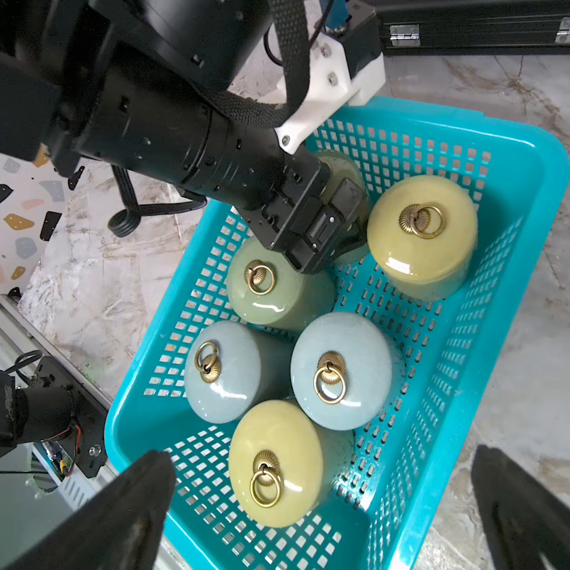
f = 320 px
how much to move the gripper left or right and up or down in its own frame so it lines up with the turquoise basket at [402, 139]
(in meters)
Right 0.062 m / up 0.069 m
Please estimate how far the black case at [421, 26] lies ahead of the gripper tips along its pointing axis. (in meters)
~0.355 m
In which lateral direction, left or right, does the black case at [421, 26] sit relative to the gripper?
Right
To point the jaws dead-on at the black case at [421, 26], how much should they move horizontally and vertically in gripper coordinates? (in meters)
Right 0.100 m / up 0.164 m
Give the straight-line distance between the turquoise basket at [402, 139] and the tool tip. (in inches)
~9.5 in
